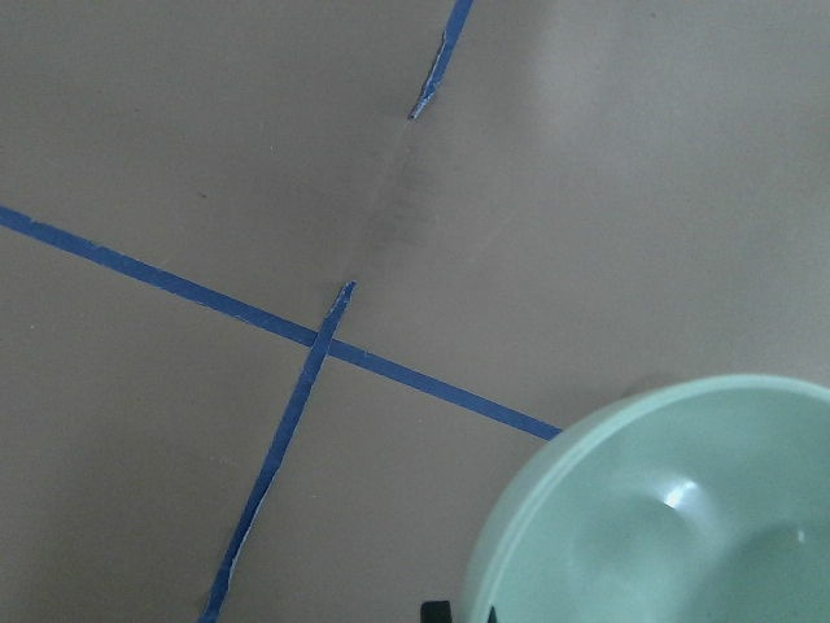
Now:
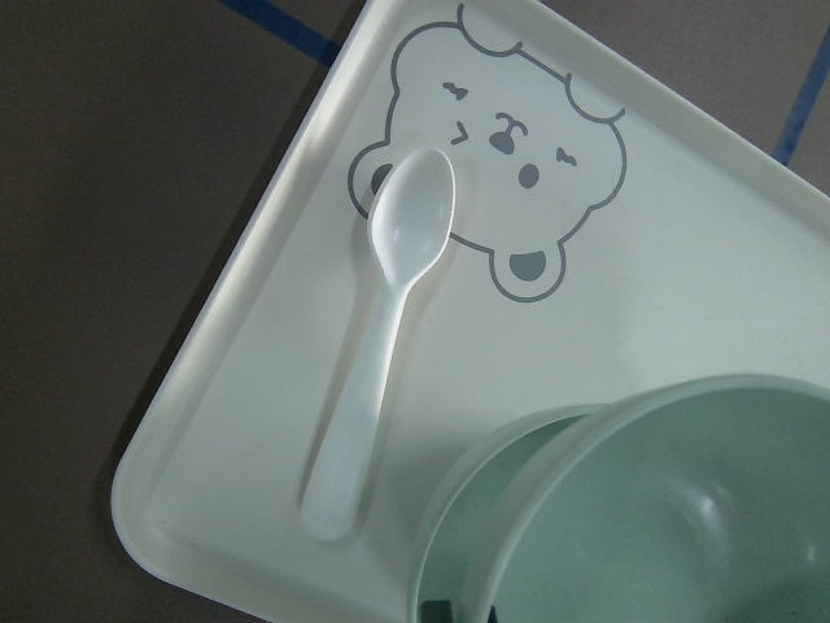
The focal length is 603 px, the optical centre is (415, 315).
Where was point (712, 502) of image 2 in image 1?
out of view
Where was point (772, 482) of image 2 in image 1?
out of view
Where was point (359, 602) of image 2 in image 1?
out of view
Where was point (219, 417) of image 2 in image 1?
out of view
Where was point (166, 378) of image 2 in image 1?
out of view
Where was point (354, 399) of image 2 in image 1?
out of view
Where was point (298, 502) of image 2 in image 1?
out of view
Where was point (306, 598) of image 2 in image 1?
out of view
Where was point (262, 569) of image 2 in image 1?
out of view
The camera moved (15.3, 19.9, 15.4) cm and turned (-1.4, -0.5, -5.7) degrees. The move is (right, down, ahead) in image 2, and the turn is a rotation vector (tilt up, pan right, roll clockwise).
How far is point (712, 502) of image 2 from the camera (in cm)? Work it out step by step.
Same point in image 1: out of view, so can't triangulate
Estimated depth: about 20.3 cm
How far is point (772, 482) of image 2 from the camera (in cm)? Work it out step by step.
Same point in image 1: out of view, so can't triangulate
Estimated depth: about 19.6 cm
